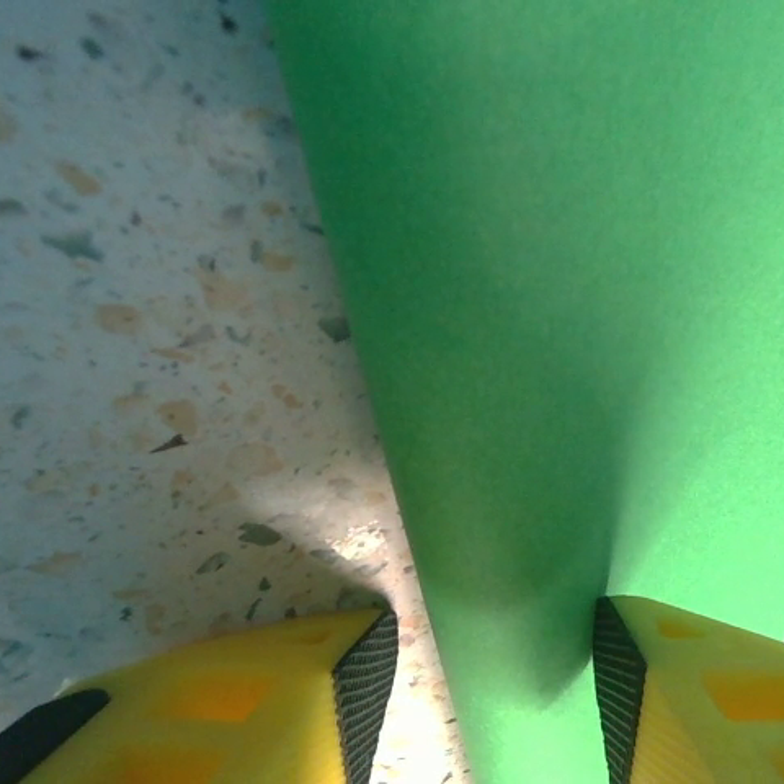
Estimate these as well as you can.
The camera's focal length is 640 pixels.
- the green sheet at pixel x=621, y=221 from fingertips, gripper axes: 0.014 m right, then 0.058 m up, then 0.004 m forward
